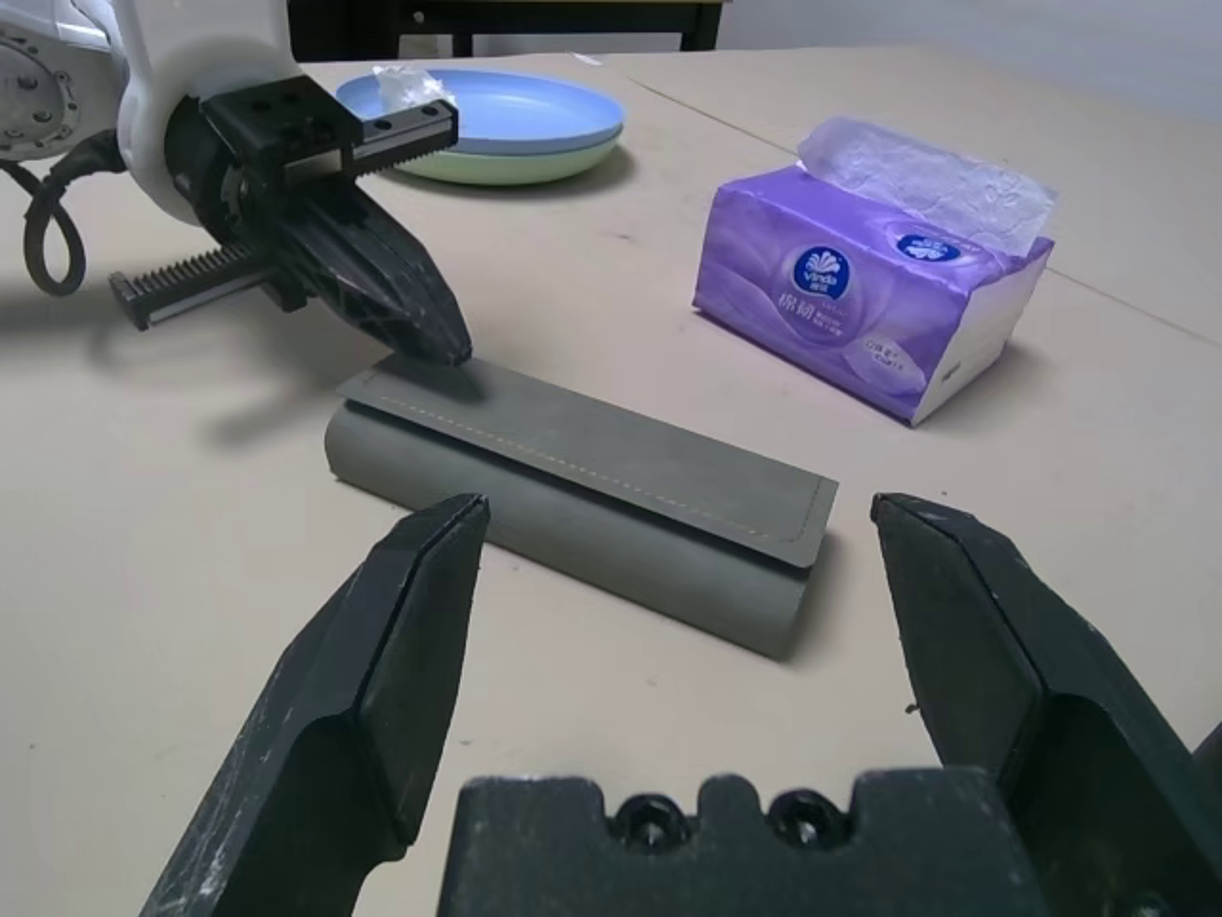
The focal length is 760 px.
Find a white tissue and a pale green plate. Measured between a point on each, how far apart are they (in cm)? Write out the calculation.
White tissue: at (982, 201), depth ~ 29.7 cm
Pale green plate: at (503, 167), depth ~ 44.4 cm
Offset in the image plane ~ 22.1 cm
Depth offset = 44.4 - 29.7 = 14.7 cm
Straight-line distance = sqrt(offset in the image plane**2 + depth offset**2) = sqrt(22.1**2 + 14.7**2) = 26.5 cm
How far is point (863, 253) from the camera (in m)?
0.291
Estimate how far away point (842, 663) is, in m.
0.208
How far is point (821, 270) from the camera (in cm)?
30.6
